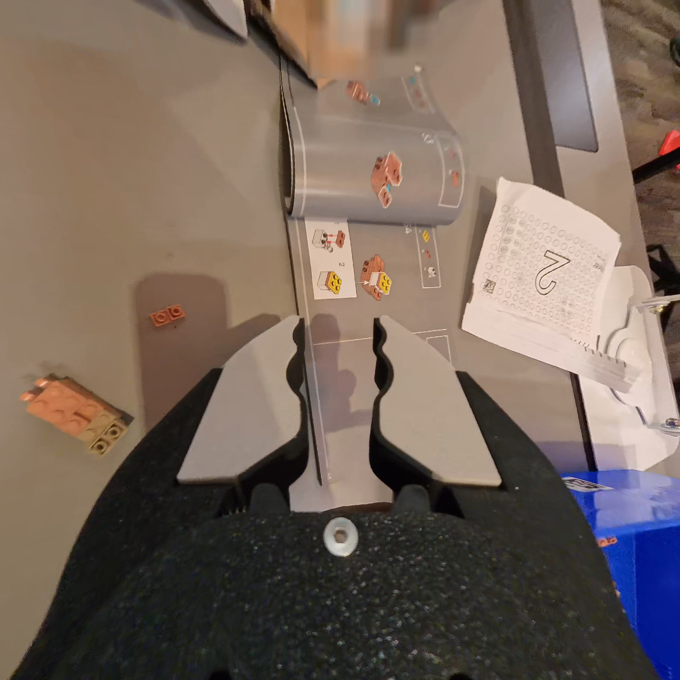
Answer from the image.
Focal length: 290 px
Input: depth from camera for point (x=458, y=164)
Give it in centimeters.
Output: approximately 20.3cm
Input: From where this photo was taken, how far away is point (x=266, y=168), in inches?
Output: approximately 7.7in
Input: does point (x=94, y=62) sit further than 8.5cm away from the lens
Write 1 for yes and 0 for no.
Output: 1
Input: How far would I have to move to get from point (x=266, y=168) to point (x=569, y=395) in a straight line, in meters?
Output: approximately 0.342m
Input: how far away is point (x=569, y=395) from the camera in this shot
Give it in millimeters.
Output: approximately 285mm
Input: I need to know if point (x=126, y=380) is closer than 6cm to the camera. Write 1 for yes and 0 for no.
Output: 0
